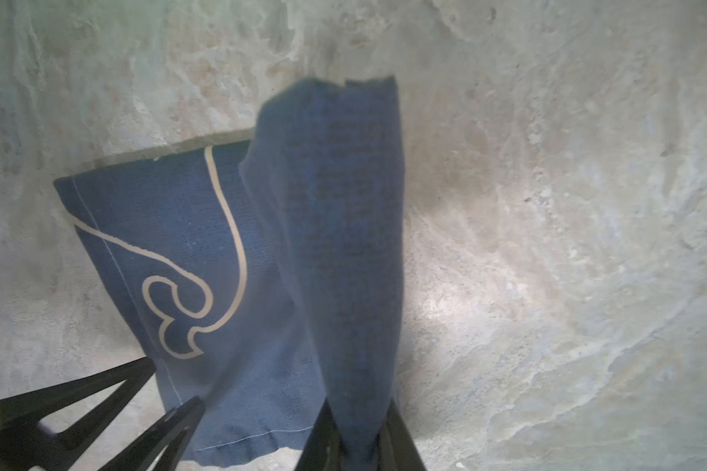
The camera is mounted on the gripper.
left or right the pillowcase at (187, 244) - left
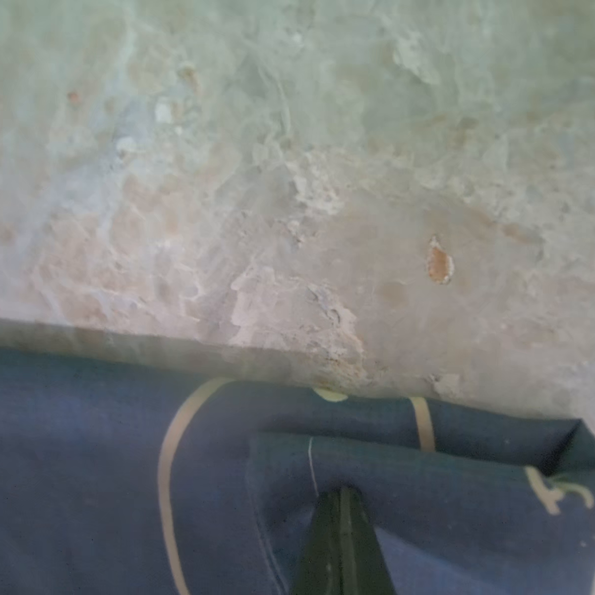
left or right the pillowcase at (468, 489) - right
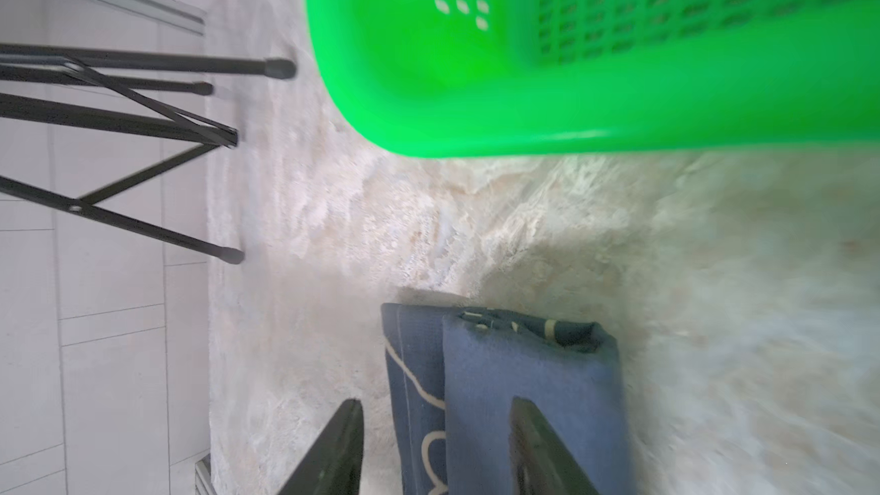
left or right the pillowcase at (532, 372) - right
